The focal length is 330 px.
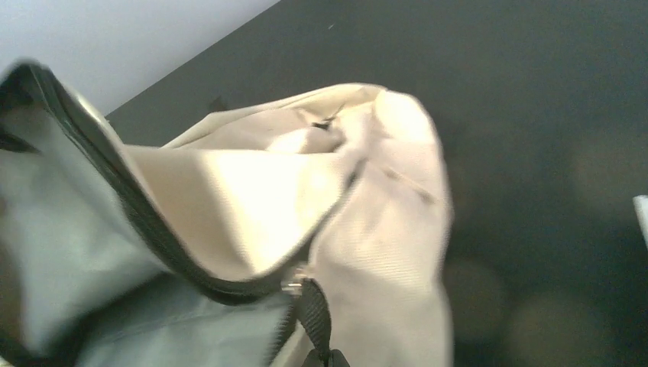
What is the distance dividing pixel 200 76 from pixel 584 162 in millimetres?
507

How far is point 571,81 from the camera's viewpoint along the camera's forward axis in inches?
11.83

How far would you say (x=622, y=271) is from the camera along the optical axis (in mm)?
198

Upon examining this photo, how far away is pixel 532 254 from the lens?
0.718ft

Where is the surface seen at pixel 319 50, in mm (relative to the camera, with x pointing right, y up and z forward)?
(-2, 190, 468)

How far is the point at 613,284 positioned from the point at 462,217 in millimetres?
93

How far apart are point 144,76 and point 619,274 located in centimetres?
68.9

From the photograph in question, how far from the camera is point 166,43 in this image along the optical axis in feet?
1.941

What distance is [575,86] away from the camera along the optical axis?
0.296 metres

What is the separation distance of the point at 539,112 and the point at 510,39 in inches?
4.86

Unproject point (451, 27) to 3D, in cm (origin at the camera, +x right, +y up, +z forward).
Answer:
(16.5, 19.7, 41.0)

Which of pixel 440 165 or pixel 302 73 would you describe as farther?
pixel 302 73

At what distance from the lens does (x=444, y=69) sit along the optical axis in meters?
0.364

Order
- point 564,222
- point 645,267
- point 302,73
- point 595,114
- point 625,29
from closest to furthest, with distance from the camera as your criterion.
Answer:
point 645,267 < point 564,222 < point 595,114 < point 625,29 < point 302,73

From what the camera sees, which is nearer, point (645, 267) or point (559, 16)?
point (645, 267)

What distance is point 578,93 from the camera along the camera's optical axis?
0.289 metres

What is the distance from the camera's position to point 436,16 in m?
0.436

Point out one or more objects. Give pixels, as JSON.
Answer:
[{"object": "cream fabric", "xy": [383, 230]}, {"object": "black zipper pull strap", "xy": [312, 310]}]
